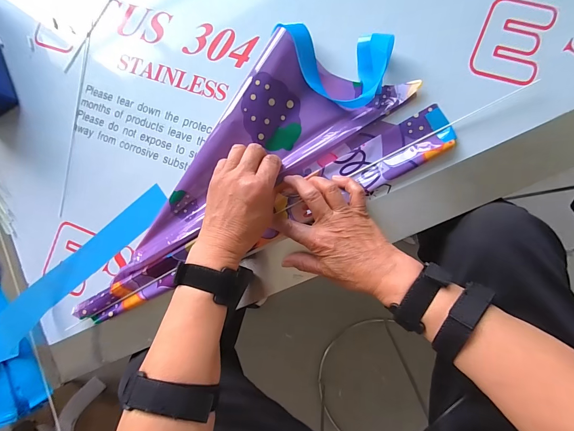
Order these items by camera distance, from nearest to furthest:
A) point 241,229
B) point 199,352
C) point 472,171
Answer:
1. point 199,352
2. point 241,229
3. point 472,171

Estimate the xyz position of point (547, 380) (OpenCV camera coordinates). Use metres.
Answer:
(0.184, 0.117, 0.211)

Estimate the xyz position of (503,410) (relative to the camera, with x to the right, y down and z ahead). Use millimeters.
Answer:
(171, 154, 236)

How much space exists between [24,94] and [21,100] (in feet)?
0.035

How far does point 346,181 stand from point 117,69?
0.355 metres

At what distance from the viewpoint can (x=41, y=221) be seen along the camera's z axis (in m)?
0.434

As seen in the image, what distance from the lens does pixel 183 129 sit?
1.315 feet

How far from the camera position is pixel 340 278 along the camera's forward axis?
1.055 feet

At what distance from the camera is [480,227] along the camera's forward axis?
32.1 cm

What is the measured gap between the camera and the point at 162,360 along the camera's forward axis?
257 millimetres

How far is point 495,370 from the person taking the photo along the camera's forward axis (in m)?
0.236

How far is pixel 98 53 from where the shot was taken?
16.67 inches

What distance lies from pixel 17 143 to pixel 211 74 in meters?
0.322

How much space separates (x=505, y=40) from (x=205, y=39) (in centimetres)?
36.5

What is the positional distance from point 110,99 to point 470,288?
49.7 centimetres

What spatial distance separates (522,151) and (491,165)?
0.167ft

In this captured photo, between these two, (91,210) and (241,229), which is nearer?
(241,229)

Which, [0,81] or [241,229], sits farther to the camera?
[0,81]

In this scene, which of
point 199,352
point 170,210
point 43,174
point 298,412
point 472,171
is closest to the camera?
point 199,352

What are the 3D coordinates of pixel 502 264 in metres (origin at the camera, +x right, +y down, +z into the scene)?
(0.217, 0.049, 0.301)

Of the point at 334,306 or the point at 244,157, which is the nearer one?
the point at 244,157

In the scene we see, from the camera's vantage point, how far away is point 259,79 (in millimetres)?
354

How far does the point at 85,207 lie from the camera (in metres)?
0.459
